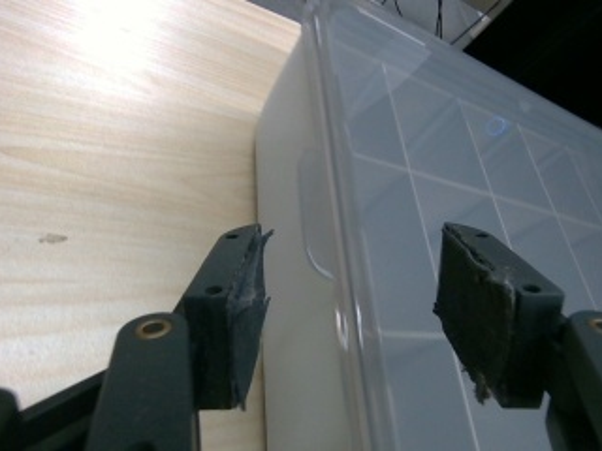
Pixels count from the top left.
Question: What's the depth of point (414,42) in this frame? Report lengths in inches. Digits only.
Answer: 8.5

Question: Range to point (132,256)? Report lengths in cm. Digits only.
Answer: 17.2

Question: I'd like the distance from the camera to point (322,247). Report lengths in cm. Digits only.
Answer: 14.2

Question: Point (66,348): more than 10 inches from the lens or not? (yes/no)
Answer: no

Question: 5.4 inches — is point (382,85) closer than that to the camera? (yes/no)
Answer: no

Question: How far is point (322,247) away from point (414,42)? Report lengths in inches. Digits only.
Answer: 5.6

